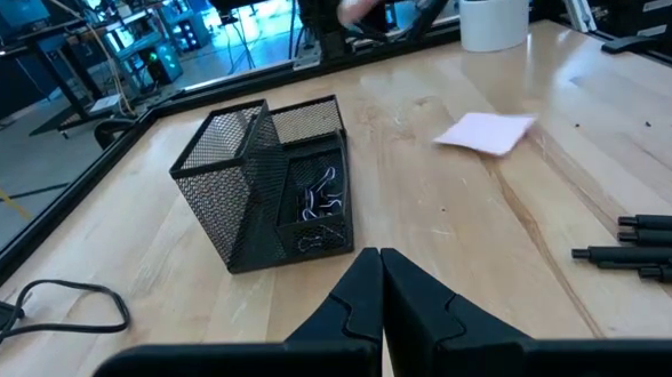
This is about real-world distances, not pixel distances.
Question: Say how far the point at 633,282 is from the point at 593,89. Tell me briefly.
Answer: It comes to 10.3 in.

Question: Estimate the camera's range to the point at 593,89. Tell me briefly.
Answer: 15.1 in.

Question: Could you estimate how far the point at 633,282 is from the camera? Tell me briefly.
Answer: 8.0 in, roughly.

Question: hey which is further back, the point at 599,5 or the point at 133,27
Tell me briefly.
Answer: the point at 133,27

